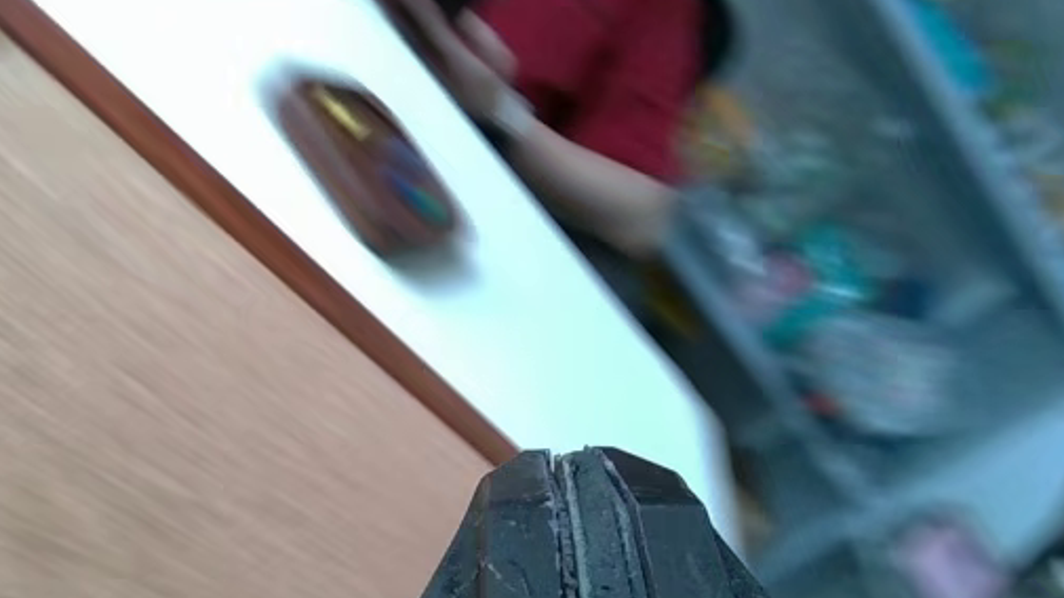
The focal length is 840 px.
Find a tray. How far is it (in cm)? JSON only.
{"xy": [371, 167], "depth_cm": 30.3}
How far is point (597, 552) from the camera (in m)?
0.07
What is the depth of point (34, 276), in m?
0.16
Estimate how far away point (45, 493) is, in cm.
13.9
